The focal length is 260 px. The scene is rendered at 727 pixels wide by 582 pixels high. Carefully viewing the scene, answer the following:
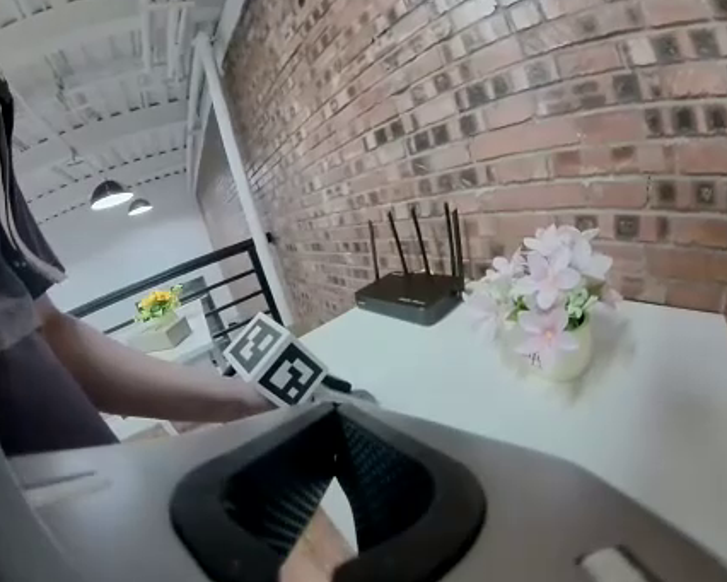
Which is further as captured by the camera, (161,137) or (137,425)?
(161,137)

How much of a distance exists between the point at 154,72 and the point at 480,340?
3003mm

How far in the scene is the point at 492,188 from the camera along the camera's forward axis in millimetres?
543

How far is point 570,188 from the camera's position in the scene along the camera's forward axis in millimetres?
412

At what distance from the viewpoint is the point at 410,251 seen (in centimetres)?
83.1

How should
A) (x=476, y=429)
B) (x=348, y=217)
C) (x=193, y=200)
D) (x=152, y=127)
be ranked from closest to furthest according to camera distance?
(x=476, y=429) → (x=348, y=217) → (x=152, y=127) → (x=193, y=200)

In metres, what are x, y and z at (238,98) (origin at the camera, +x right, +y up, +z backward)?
(-0.838, 1.322, -1.373)

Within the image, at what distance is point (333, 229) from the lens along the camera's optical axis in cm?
113.9

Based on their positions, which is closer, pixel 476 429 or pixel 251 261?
pixel 476 429

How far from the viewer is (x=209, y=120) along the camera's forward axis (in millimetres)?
2038

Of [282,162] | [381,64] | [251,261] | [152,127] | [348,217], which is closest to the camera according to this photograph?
[381,64]

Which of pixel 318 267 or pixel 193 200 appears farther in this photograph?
pixel 193 200

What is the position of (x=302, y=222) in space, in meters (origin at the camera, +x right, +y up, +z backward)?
(-0.327, 0.372, -1.344)

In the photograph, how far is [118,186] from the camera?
1920 mm

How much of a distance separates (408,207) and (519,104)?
41.1 cm

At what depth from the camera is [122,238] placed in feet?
11.001

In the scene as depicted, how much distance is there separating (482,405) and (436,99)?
65.4 centimetres

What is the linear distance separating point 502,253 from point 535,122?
0.303 meters

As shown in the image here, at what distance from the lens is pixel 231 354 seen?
24.7 cm

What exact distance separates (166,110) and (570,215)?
3.967m

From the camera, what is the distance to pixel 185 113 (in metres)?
2.391

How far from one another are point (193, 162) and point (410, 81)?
13.554ft

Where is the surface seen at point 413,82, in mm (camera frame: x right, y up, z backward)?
(140, 534, -549)
